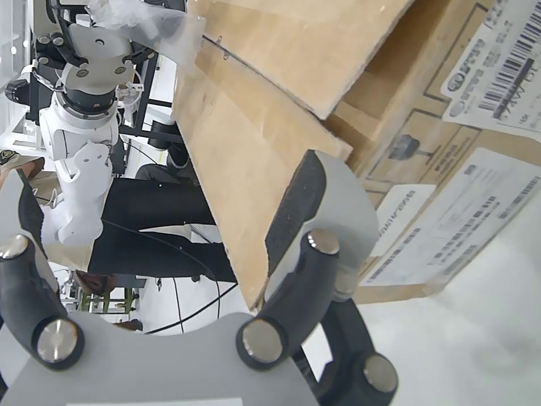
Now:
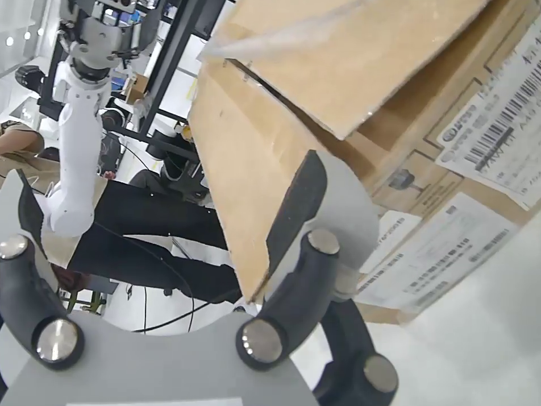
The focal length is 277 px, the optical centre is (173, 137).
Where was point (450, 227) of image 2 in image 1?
[471, 188]
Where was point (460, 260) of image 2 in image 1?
[488, 220]
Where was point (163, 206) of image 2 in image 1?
[174, 197]
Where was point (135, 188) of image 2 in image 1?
[142, 181]
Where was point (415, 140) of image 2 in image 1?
[412, 98]
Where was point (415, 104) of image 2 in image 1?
[406, 53]
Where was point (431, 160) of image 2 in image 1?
[436, 118]
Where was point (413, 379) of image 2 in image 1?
[451, 353]
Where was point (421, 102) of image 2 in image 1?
[413, 48]
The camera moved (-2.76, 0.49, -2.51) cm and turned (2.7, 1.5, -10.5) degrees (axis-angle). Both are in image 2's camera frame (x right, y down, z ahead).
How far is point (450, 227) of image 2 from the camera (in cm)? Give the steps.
In image 1: (471, 188)
Lens distortion: too large to triangulate
Estimated depth ≈ 16.1 cm
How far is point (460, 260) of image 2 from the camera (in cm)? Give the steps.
In image 1: (488, 220)
Lens distortion: too large to triangulate
Estimated depth ≈ 18.1 cm
